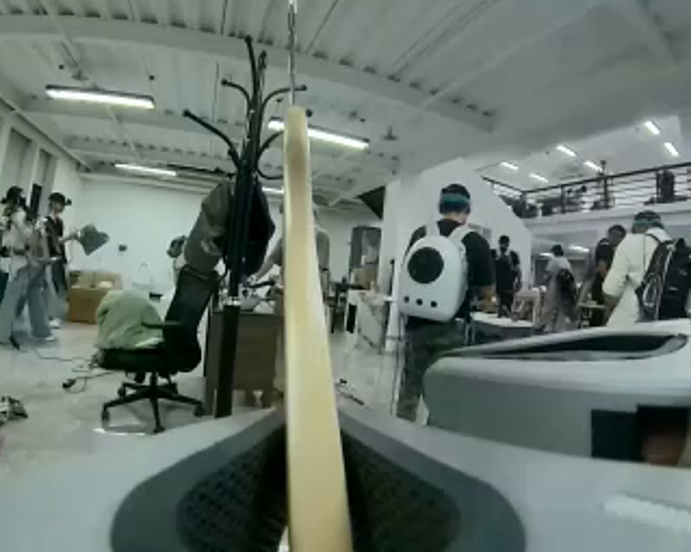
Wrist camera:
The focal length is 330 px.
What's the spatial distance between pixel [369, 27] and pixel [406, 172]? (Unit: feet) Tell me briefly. It's about 9.2ft.
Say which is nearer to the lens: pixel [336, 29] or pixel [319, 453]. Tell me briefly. Pixel [319, 453].
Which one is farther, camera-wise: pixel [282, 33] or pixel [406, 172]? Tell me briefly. My answer is pixel [406, 172].
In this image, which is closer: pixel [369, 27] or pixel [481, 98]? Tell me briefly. Should be pixel [369, 27].
